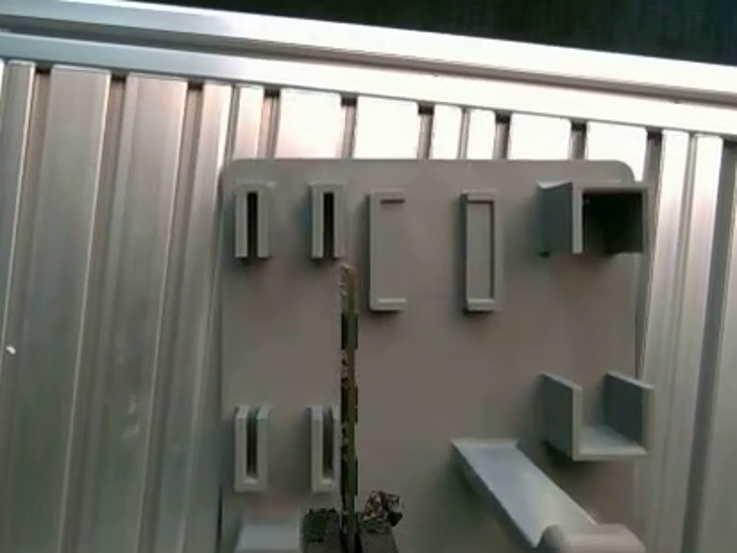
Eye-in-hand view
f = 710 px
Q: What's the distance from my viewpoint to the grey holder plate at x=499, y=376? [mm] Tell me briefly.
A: Looks like 364 millimeters.
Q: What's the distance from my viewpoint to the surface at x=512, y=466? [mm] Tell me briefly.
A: Looks like 334 millimeters.
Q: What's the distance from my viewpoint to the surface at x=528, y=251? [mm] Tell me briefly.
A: Looks like 363 millimeters.
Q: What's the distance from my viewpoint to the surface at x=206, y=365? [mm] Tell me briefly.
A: Looks like 355 millimeters.
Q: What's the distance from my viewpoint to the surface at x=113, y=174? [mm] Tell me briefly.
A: Looks like 347 millimeters.
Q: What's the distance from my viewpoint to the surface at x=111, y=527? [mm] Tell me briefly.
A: Looks like 354 millimeters.
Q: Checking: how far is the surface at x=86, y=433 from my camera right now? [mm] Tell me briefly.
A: Its depth is about 351 millimeters.
